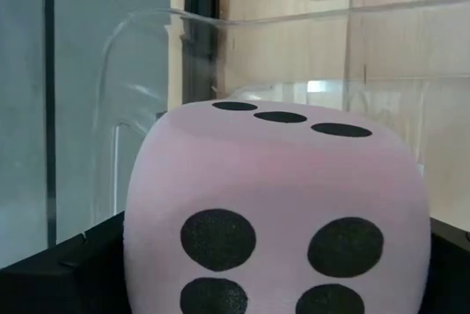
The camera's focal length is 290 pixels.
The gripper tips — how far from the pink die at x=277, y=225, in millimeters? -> 50
